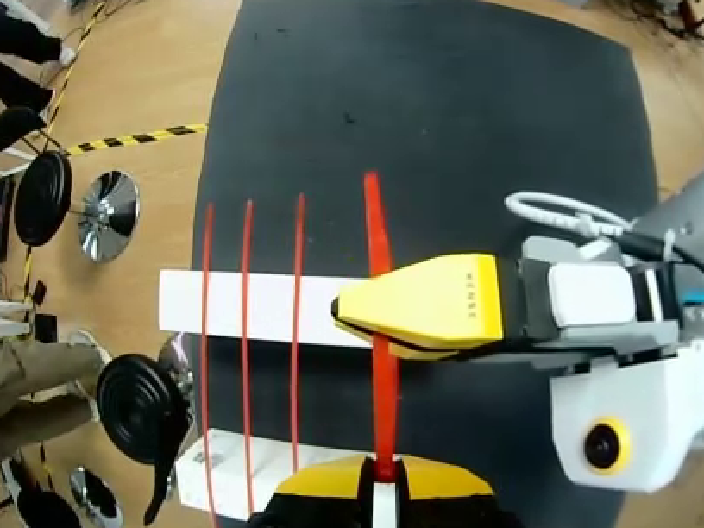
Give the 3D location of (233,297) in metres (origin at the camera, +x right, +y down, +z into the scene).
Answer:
(-0.114, 0.030, 0.339)

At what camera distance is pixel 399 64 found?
18.02 inches

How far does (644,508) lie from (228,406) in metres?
2.023

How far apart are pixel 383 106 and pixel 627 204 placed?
1.257 ft

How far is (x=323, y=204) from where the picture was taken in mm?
450

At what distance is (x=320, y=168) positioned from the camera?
1.487 feet

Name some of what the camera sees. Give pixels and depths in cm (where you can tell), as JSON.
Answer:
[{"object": "box", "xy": [233, 308], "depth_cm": 33.8}, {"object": "red tape strand", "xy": [377, 244]}]

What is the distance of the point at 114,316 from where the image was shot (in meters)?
1.271

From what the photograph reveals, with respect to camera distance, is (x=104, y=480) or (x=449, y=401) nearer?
(x=449, y=401)

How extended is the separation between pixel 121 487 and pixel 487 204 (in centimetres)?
185.9

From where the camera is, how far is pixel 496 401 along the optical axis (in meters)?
0.424

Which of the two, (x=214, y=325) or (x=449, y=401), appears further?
(x=449, y=401)

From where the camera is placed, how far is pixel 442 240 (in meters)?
0.440

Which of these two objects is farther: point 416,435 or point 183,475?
point 416,435

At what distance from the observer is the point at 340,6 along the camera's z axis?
0.469m

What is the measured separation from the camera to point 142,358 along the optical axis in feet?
2.731

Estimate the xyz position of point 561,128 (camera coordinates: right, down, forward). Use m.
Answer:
(0.294, -0.205, 0.441)

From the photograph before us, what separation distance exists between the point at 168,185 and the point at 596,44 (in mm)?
1407
